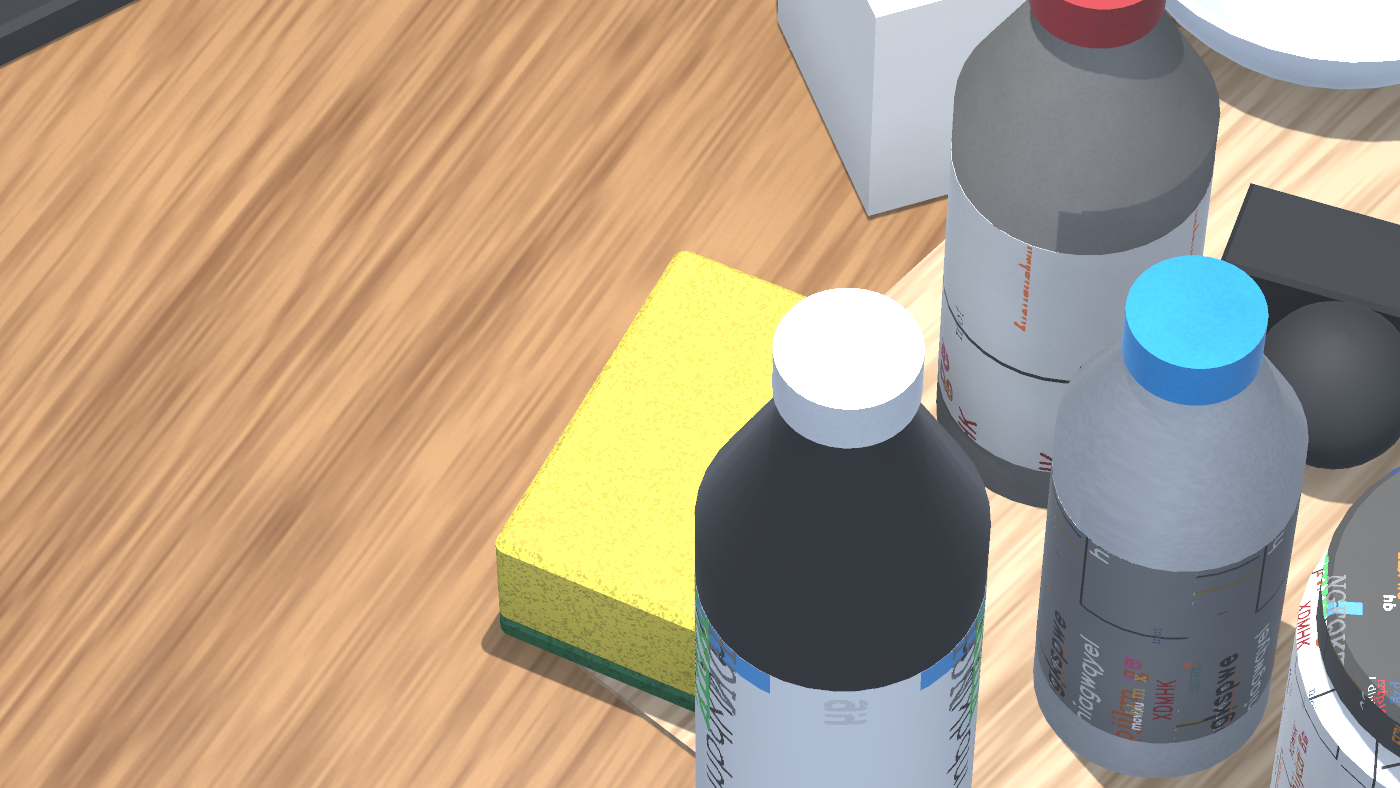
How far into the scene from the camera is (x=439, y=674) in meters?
1.204

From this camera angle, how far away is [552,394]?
4.108ft

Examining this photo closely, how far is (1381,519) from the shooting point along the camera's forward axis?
1050 mm

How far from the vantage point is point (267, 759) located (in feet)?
3.906

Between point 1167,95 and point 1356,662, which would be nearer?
point 1356,662

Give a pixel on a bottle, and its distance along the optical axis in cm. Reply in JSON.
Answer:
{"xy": [840, 569], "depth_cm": 104.0}

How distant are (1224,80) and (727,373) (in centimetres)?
17.7

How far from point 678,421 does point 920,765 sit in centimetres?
13.6

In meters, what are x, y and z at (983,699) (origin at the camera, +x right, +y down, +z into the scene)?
(0.066, 0.071, 1.197)

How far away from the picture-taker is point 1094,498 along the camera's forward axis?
1.111 meters

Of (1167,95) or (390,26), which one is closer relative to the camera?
(1167,95)

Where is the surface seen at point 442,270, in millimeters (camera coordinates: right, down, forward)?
(-63, -30, 1275)

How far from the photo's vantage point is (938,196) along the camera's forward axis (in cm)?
128.5

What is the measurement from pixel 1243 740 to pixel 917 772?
120 mm

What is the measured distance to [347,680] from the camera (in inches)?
47.38

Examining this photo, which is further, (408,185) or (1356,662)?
(408,185)

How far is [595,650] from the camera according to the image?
1194mm

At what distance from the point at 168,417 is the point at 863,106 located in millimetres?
184
